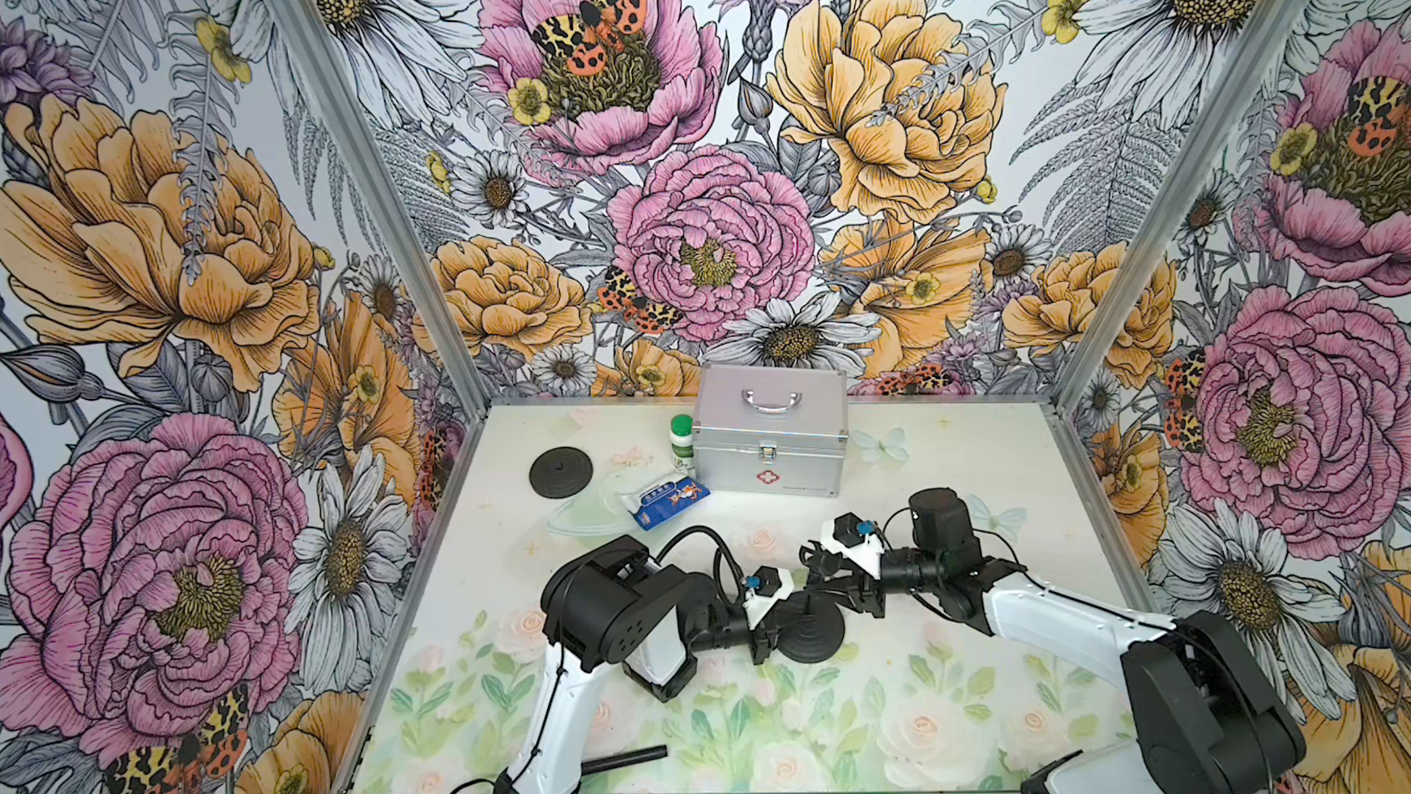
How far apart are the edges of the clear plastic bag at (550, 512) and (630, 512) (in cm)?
14.5
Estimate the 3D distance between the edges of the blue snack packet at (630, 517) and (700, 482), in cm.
13.2
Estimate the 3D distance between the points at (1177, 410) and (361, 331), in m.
1.247
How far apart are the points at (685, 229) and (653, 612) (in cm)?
65.3
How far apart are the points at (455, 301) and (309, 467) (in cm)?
42.0
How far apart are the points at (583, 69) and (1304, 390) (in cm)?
99.3
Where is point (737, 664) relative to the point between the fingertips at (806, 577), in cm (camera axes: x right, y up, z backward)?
-9.4, -14.0, -6.5
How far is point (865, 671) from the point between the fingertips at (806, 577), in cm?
18.2
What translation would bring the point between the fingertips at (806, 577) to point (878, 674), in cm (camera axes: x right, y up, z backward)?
10.7, -15.0, -5.2
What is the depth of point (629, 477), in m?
1.120
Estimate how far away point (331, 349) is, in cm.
83.6
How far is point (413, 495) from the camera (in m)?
1.048
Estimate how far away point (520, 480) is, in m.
1.124
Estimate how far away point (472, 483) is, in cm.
111.6
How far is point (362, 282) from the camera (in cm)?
90.6
